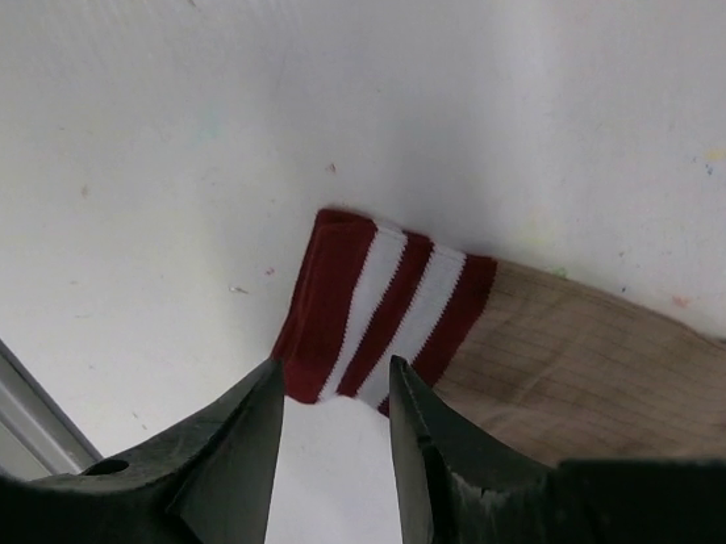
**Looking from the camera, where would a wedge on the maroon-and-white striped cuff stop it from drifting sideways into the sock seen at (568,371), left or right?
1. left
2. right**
2. right

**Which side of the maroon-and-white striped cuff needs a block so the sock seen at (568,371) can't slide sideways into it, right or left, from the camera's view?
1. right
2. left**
1. right

